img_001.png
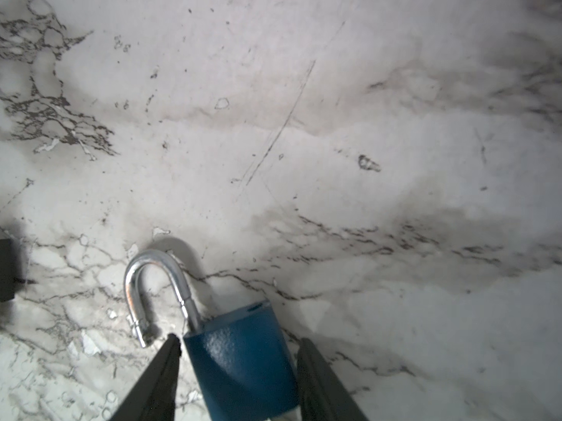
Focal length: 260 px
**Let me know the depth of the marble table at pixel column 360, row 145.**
4.2 in

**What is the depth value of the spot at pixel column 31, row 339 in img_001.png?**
4.4 in

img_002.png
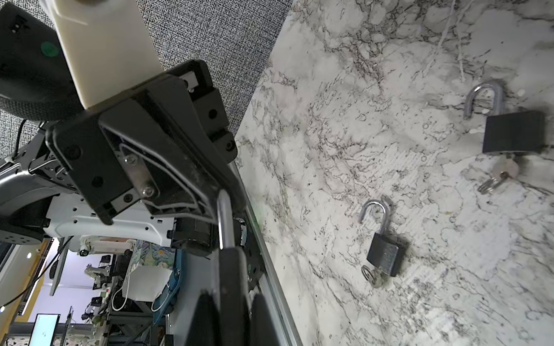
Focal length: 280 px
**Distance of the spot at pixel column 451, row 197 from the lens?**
10.3 in

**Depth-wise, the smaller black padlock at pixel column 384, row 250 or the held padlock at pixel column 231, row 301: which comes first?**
The held padlock

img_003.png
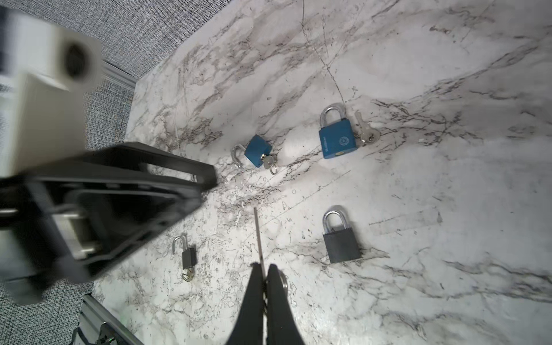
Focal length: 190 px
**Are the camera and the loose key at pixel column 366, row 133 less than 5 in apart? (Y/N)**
N

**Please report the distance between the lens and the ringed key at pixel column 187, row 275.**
13.3 in

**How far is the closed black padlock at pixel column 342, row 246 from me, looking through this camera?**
7.9 in

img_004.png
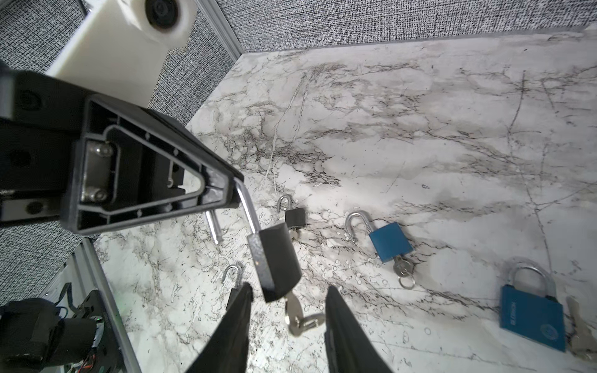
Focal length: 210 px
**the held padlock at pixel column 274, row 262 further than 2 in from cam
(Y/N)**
Y

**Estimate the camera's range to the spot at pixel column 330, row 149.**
14.6 in

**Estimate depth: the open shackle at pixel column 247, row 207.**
3.9 in

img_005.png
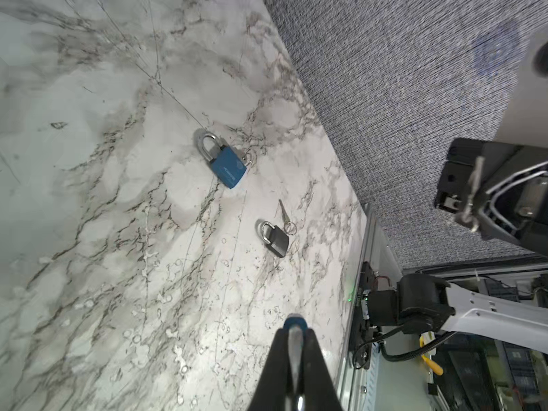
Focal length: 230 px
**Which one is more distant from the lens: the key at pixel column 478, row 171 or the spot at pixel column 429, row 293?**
The spot at pixel column 429, row 293

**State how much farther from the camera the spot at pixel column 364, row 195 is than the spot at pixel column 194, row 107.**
15.4 in

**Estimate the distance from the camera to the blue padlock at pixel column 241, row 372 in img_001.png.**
3.7 in

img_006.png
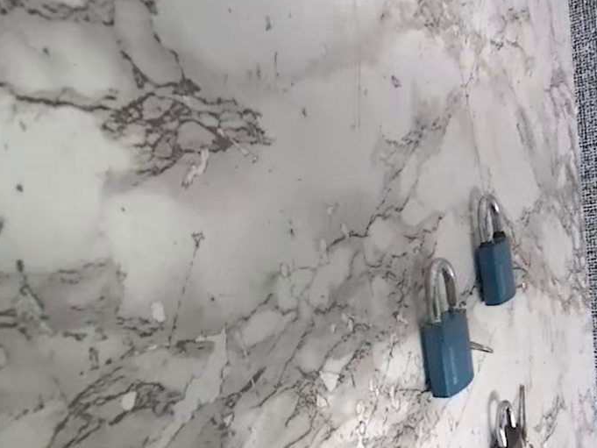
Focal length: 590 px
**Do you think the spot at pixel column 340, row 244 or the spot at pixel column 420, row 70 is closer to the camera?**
The spot at pixel column 340, row 244

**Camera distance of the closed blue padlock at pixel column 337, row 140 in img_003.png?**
8.7 in

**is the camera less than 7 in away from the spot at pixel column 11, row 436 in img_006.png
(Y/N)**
Y

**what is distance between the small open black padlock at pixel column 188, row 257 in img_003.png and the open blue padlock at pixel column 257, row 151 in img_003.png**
8.5 in

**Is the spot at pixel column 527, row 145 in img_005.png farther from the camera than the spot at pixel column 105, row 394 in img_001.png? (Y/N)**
Y

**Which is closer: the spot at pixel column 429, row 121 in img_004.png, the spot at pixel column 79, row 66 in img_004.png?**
The spot at pixel column 79, row 66 in img_004.png

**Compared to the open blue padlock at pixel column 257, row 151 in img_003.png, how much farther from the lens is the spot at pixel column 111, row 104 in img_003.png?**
18.5 in

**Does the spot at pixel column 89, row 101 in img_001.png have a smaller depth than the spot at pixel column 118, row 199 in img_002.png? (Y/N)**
Y

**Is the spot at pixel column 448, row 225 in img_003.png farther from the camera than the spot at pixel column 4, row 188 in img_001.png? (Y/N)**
Y

